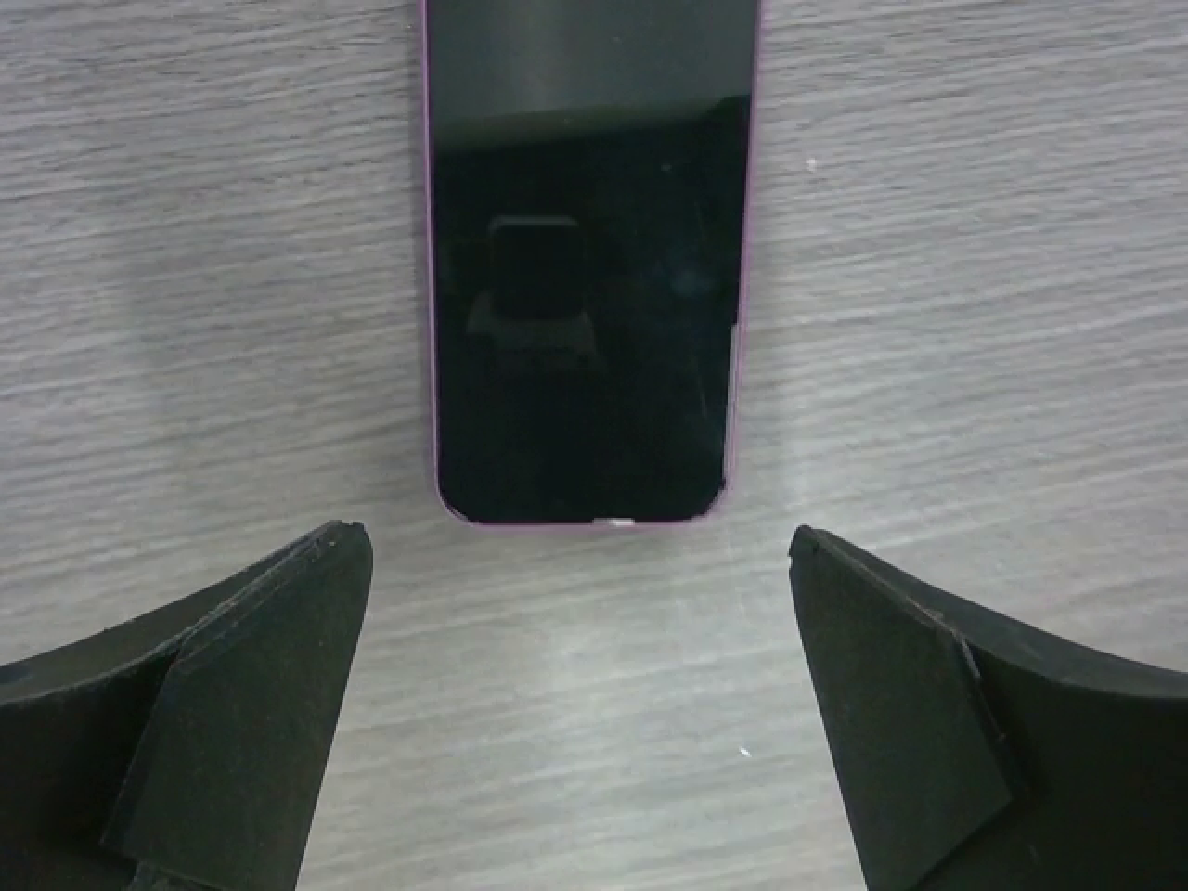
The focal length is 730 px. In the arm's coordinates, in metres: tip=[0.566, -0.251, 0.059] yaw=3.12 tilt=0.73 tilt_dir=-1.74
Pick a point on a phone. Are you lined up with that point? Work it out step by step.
Phone: at (587, 125)
Going straight down, the gripper lands at: (565, 506)
Offset right in the image ≈ 0.005 m
Offset up in the image ≈ 0.086 m
Image right, in the arm's axes = (cos(yaw), sin(yaw)) = (cos(3.12), sin(3.12)) = (-1.000, 0.022)
Image up, in the arm's axes = (-sin(yaw), cos(yaw)) = (-0.022, -1.000)
Move = offset right × image right + offset up × image up = 0.005 × (-1.000, 0.022) + 0.086 × (-0.022, -1.000) = (-0.007, -0.086) m
Target = tip + move = (0.566, -0.251) + (-0.007, -0.086) = (0.559, -0.337) m
Distance to move = √((-0.007)² + (-0.086)²) = 0.086 m
Lined up (within 0.02 m)? 0.086 ≥ 0.02, so no
